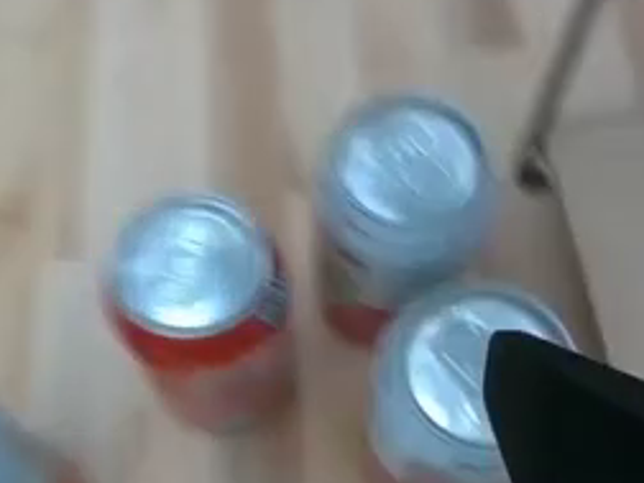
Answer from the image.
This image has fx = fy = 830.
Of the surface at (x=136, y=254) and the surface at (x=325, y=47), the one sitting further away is the surface at (x=325, y=47).
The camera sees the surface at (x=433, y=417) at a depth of 0.268 meters.
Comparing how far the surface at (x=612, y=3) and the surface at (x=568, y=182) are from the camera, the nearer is the surface at (x=568, y=182).
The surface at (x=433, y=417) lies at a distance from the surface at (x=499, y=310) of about 0.042 meters.
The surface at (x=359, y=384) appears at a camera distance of 0.392 meters.
